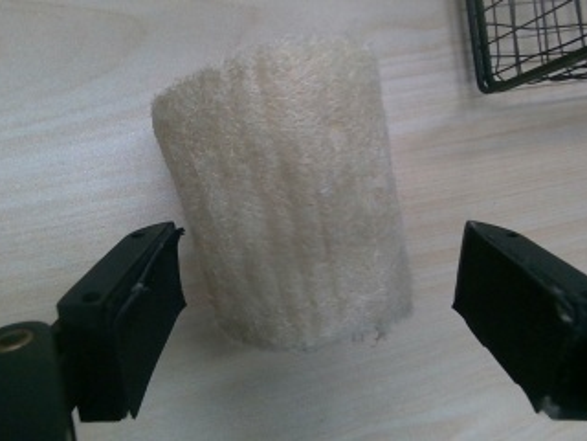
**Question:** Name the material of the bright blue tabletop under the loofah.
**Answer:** The tabletop isn't blue; it's pale wood-grain.

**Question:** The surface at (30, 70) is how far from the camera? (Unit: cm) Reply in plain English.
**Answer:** The surface at (30, 70) is at a depth of 13.3 centimeters.

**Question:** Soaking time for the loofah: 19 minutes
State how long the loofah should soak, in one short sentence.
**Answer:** The loofah should soak for 19 minutes.

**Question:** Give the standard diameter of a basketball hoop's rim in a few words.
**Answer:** 18 inches (about 46 cm)

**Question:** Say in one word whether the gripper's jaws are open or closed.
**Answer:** Open

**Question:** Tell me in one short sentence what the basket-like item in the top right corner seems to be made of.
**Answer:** It seems to be made of dark metal wire.

